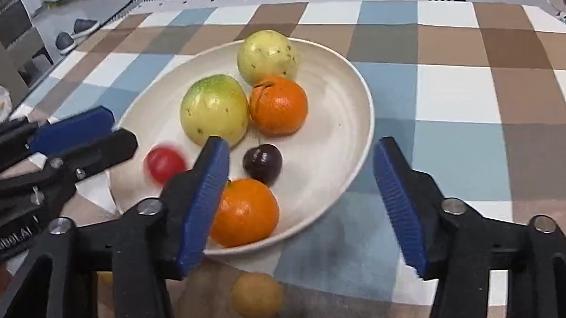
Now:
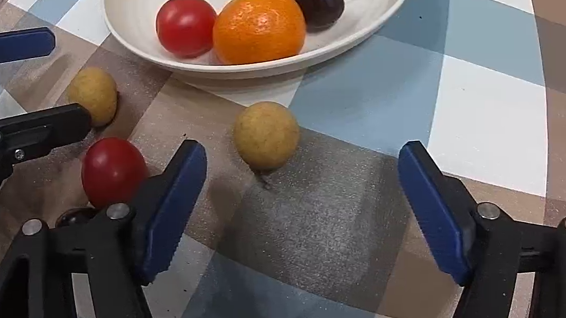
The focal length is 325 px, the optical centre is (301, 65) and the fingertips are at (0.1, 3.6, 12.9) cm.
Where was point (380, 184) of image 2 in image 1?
out of view
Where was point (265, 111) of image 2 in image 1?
[253, 283]
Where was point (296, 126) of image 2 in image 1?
[280, 289]
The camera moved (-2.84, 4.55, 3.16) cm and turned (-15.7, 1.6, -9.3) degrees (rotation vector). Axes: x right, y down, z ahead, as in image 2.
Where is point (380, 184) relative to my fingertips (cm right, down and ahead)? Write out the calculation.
Same point in image 1: out of view, so can't triangulate
Depth: about 13.0 cm
Right of the camera: about 3.4 cm
Down from the camera: about 5.1 cm
Offset = (right, down, depth) - fingertips = (3.4, 5.1, 13.0) - (0.1, 3.6, 12.9) = (3.3, 1.5, 0.1) cm
Between the fingers? maybe
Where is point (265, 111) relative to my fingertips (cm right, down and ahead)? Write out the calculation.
Same point in image 1: (253, 283)
Lens distortion: too large to triangulate
Depth: about 12.7 cm
Right of the camera = (x - centre x) * depth / focal length = (265 - 301) * 12.7 / 325 = -1.4 cm
Down from the camera = (y - centre y) * depth / focal length = (111 - 65) * 12.7 / 325 = 1.8 cm
Offset = (right, down, depth) - fingertips = (-1.4, 1.8, 12.7) - (0.1, 3.6, 12.9) = (-1.5, -1.8, -0.2) cm
Between the fingers? no
